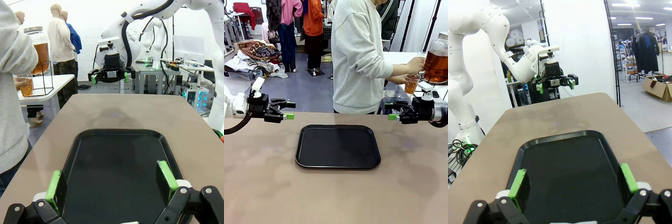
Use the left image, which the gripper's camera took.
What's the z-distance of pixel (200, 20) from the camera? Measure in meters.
around 3.17 m

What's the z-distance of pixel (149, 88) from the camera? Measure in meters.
around 2.58 m

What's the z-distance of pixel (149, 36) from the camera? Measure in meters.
around 2.69 m

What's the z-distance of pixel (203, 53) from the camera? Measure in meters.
around 1.93 m

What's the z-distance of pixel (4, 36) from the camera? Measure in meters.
around 0.31 m

